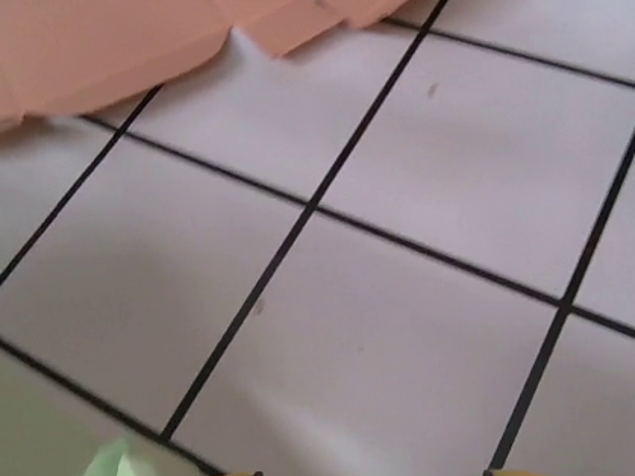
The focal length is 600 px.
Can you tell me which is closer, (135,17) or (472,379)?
(472,379)

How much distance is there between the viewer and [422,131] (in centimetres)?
24.1

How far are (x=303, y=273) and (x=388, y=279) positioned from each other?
0.102ft

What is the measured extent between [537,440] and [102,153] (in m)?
0.211

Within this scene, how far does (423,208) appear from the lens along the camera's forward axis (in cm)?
22.2

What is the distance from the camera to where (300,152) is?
0.247 m

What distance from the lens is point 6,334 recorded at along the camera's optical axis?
232 millimetres

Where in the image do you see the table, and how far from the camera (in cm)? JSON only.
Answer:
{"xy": [202, 232], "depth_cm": 23.7}

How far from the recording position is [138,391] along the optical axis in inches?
8.22

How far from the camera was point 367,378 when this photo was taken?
0.636ft

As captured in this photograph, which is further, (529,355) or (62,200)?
(62,200)

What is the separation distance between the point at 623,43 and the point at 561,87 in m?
0.035

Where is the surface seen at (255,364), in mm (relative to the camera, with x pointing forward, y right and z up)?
(204, -21, -43)

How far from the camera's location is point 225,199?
243 millimetres

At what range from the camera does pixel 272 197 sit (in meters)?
0.239

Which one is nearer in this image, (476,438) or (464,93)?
(476,438)

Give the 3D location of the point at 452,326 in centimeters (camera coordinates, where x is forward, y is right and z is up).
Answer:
(19.7, 4.5, -3.0)

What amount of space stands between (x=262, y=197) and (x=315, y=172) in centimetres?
2.3
